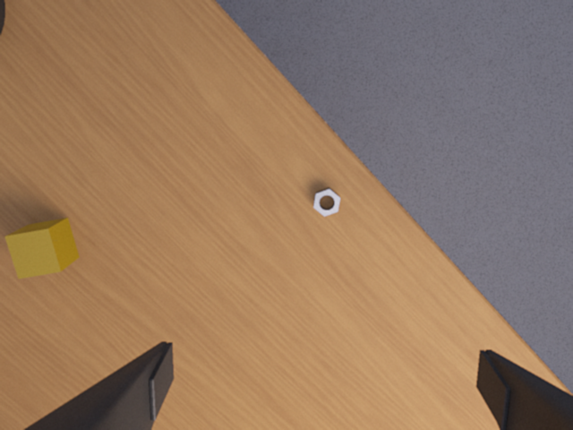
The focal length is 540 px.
> Say which is more distant from the camera: the surface at (566, 10) or the cube at (42, 248).
surface at (566, 10)
> Please tell me the depth of the surface at (242, 134) as seen from the camera. Report lengths in centimeters.
42.1
> Of the surface at (329, 365) and the surface at (75, 29), which one is farther from the camera?
surface at (329, 365)
> depth from camera for the nut at (326, 210)
Report lengths in centimeters.
42.5
